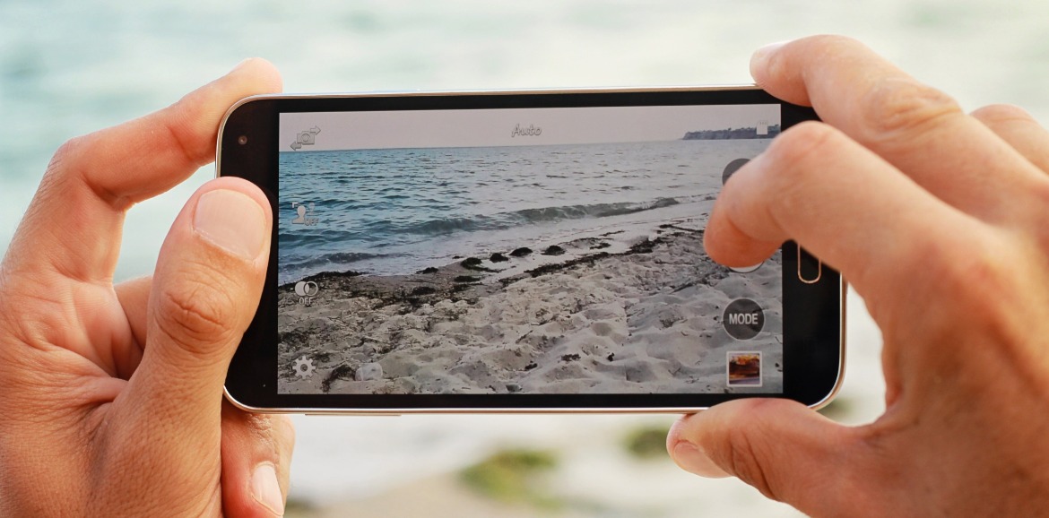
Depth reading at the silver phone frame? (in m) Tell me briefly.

The silver phone frame sits about 0.190 m away.

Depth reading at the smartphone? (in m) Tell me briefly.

The smartphone sits about 0.191 m away.

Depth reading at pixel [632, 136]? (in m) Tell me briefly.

Pixel [632, 136] sits about 0.189 m away.

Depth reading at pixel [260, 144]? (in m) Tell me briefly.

Pixel [260, 144] sits about 0.192 m away.

